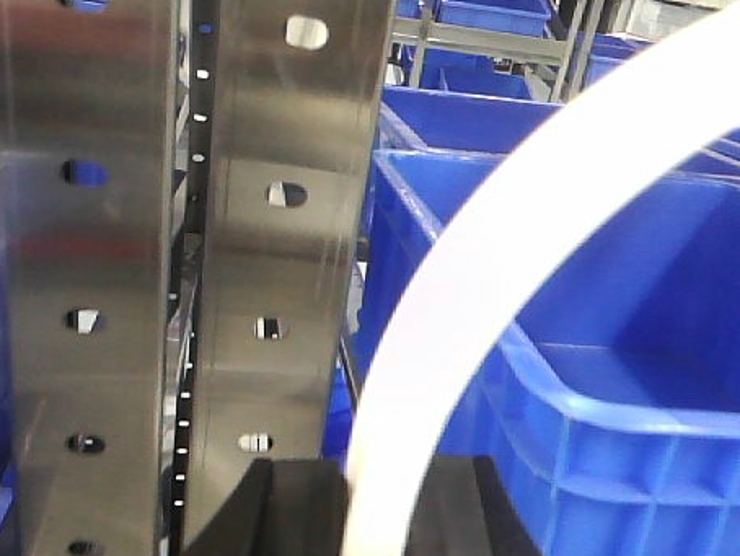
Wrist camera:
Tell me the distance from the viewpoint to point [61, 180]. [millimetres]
222 mm

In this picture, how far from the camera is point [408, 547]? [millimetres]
87 mm

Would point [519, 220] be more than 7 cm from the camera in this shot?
yes

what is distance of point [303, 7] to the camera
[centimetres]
21.6 cm

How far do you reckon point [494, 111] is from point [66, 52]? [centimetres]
85.3 cm

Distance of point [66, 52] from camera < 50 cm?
yes

